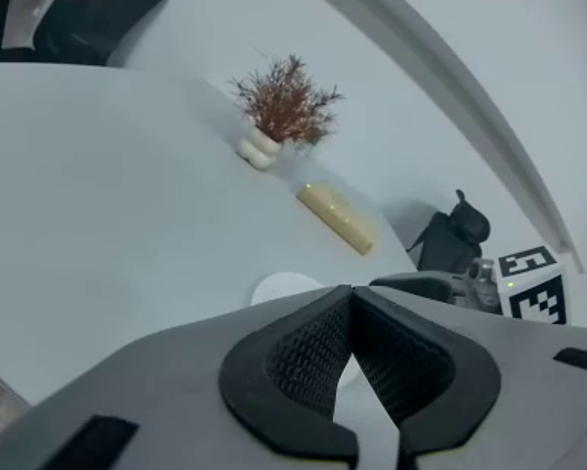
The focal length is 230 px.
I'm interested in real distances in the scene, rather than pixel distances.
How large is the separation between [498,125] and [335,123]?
0.81m

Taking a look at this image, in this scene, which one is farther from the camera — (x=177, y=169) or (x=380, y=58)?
(x=380, y=58)

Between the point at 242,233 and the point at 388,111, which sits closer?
the point at 242,233

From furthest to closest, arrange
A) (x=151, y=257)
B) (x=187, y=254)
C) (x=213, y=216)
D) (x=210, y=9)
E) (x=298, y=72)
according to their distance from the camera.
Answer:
1. (x=210, y=9)
2. (x=298, y=72)
3. (x=213, y=216)
4. (x=187, y=254)
5. (x=151, y=257)

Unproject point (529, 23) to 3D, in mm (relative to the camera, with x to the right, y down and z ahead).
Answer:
(993, -862, 371)

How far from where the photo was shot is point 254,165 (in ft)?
1.70

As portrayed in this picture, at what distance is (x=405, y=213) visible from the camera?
1079mm

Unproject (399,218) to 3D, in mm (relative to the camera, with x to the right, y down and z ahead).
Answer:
(535, -70, 1095)

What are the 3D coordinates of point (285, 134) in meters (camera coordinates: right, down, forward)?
(-0.025, -0.221, 0.482)

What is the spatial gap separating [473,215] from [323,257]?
926 millimetres

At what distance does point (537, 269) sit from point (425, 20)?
894mm

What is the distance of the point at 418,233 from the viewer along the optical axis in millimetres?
1142

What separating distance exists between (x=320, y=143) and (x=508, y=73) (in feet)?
2.96

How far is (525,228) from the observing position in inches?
44.01

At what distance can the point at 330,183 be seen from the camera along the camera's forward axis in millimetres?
841

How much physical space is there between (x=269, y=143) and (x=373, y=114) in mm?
594

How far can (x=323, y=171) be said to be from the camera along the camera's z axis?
90.0 cm

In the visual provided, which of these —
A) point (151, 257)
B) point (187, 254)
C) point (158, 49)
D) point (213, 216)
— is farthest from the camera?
point (158, 49)

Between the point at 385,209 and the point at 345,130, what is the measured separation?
0.45 meters

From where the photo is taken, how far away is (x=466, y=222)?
2.901 ft

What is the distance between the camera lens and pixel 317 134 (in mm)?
489

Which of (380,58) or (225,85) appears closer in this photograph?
(380,58)

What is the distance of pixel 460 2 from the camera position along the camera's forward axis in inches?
16.30
